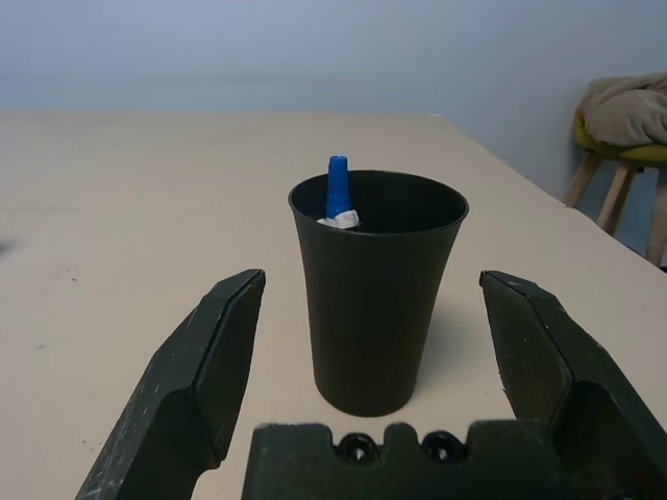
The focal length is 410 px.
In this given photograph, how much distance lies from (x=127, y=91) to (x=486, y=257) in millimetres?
1326

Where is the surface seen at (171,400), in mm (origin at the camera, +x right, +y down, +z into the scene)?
(-30, 29, 75)

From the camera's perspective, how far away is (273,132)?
82.4 centimetres

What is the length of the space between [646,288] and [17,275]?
20.67 inches

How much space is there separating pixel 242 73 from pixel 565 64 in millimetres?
1052

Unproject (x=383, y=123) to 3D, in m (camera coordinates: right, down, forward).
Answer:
(0.120, -0.283, 0.941)

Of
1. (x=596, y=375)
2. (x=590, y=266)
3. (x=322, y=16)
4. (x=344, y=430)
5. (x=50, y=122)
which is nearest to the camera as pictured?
(x=596, y=375)

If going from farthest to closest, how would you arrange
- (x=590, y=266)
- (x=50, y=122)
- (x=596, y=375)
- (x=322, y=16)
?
(x=322, y=16) → (x=50, y=122) → (x=590, y=266) → (x=596, y=375)

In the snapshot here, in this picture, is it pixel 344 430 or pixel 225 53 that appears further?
pixel 225 53

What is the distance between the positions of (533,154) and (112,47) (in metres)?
1.458

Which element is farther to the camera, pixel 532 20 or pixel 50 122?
pixel 532 20

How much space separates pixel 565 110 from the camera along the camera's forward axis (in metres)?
1.410

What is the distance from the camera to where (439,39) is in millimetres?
1277

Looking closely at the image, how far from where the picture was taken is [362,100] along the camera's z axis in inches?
53.57

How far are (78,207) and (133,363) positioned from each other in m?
0.298

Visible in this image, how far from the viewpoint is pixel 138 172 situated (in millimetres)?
587

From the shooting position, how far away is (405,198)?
0.704 feet

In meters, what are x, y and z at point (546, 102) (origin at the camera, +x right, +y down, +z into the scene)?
(0.739, -0.493, 1.393)

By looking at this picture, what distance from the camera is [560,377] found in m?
0.081

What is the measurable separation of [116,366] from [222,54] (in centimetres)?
123.5

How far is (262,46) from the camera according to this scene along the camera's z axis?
1259 mm

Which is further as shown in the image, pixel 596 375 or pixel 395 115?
pixel 395 115

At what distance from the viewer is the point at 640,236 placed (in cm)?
169.2
